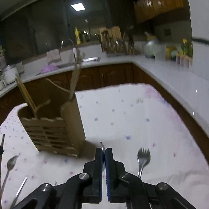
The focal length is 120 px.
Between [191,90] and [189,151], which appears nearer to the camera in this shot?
[189,151]

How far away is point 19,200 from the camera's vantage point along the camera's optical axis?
16.7 centimetres

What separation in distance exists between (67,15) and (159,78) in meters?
1.845

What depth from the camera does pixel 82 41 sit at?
164.7 cm

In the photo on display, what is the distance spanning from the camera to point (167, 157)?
240 millimetres

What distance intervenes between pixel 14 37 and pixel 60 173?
100.07 inches

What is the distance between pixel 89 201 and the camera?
0.060 metres

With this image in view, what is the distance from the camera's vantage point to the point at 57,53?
1.670 metres

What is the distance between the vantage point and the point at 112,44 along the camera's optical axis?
1.487 metres

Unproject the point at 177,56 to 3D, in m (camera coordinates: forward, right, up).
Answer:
(0.855, 0.600, 0.417)

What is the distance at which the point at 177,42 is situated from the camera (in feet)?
3.564

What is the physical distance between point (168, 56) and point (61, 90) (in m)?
1.180

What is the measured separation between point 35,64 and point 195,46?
2080mm

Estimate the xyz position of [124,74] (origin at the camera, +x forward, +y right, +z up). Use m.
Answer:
(1.302, 0.209, 0.327)

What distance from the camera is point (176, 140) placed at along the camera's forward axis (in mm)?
279

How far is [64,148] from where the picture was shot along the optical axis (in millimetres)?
281

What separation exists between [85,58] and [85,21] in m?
0.638

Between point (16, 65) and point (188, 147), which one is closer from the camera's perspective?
point (188, 147)

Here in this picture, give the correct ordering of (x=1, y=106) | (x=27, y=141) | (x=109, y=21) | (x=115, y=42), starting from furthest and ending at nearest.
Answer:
(x=109, y=21)
(x=115, y=42)
(x=1, y=106)
(x=27, y=141)

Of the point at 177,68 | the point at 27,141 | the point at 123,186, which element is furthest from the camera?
the point at 177,68

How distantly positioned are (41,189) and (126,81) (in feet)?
4.414

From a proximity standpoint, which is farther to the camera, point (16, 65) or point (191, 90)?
point (16, 65)

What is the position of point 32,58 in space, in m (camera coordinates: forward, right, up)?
(1.715, -1.170, 0.802)
